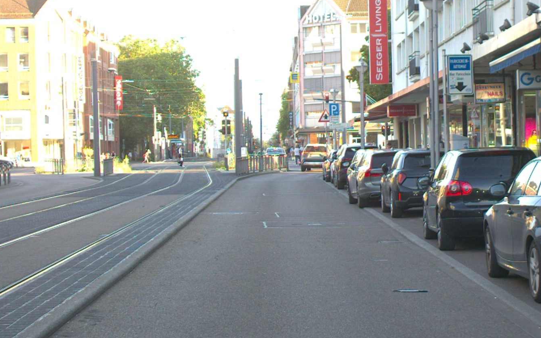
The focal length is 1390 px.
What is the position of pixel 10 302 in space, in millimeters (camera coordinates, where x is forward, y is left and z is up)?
(13380, 2502, -1271)

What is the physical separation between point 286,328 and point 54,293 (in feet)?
10.7

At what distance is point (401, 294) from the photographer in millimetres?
14515

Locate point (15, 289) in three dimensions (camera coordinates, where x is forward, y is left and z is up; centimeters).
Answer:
(1468, 269, -126)

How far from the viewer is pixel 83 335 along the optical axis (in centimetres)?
1148

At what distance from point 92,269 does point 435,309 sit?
5.42 m

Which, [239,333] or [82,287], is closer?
[239,333]

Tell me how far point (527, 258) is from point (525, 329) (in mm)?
2414

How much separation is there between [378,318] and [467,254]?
737 centimetres

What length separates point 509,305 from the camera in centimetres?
1371

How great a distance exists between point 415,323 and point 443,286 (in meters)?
3.36

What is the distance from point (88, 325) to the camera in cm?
1219

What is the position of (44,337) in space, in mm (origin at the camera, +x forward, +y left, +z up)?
(10785, 1751, -1298)

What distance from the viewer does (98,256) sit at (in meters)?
19.1

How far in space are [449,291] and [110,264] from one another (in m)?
4.71

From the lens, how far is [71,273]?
54.5ft

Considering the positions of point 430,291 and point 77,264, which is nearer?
point 430,291

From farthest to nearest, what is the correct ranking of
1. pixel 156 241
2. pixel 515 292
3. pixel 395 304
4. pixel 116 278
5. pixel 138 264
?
pixel 156 241, pixel 138 264, pixel 116 278, pixel 515 292, pixel 395 304

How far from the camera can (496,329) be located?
11.8 m

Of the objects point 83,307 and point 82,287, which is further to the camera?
point 82,287

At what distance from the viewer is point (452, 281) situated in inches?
627

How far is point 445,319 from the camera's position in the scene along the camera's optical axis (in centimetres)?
1254

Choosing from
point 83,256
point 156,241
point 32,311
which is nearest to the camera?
point 32,311
